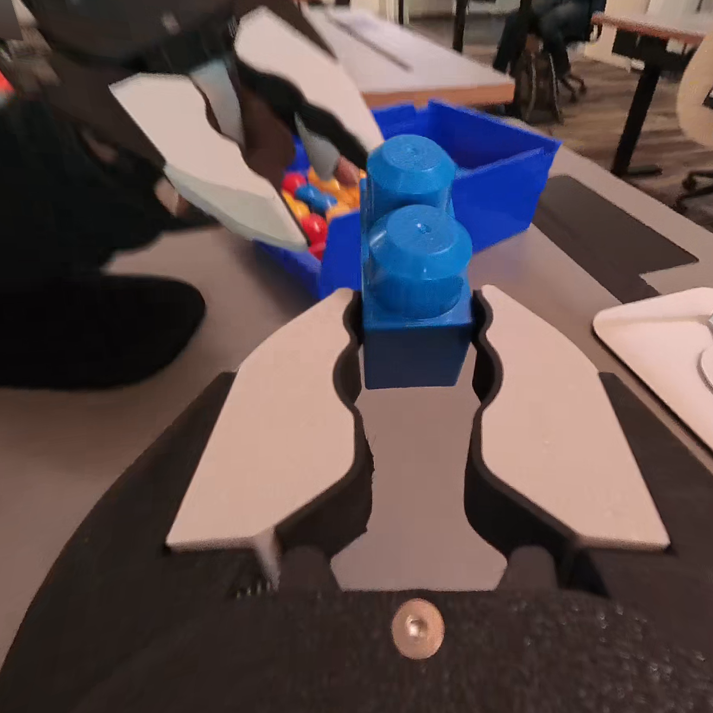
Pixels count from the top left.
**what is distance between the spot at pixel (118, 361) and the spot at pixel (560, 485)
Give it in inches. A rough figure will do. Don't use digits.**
Fourteen inches

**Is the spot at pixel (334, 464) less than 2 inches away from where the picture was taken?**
No

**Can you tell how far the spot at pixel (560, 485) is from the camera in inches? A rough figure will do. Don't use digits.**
Three inches

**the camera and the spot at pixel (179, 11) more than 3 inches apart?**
Yes

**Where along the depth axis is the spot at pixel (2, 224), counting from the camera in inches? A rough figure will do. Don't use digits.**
Eleven inches

